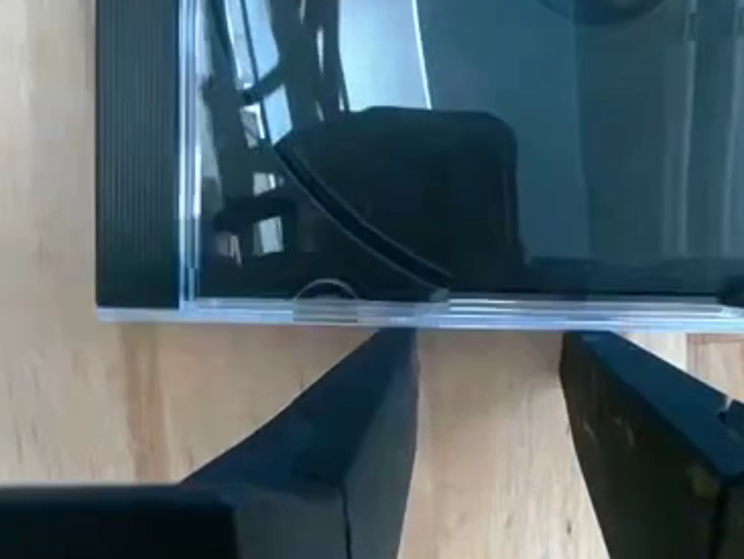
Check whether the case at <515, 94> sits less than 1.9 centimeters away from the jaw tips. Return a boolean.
False
